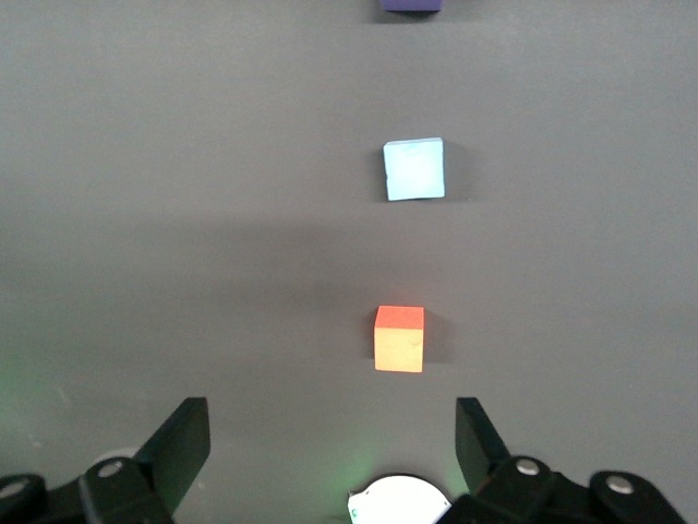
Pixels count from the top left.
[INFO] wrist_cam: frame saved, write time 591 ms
Seen from the camera, which is farther off, point (661, 225) or point (541, 397)? Answer in a sentence.
Answer:
Out of point (661, 225) and point (541, 397), the one further from the camera is point (541, 397).
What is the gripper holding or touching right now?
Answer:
The gripper isn't holding anything.
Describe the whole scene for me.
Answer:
Three blocks are lined up on a plain grey surface: an orange one nearest the gripper, then a light blue one, and a purple one cut off by the top edge. Two black gripper fingers reach in from the bottom corners. A white rounded object is partly visible between them at the bottom edge.
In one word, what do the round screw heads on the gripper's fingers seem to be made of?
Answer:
Metal
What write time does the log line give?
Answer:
591 ms
